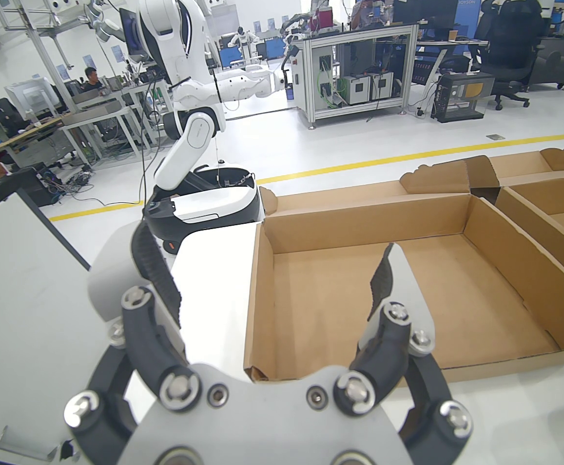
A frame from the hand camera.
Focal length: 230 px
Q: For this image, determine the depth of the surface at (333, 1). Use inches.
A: 111.2 in
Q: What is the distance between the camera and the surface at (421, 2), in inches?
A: 91.1 in
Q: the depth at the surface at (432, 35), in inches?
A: 97.9 in
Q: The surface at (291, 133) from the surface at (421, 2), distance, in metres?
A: 1.900 m
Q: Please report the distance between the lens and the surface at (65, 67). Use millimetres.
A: 3108 mm
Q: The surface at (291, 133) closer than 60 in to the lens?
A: no
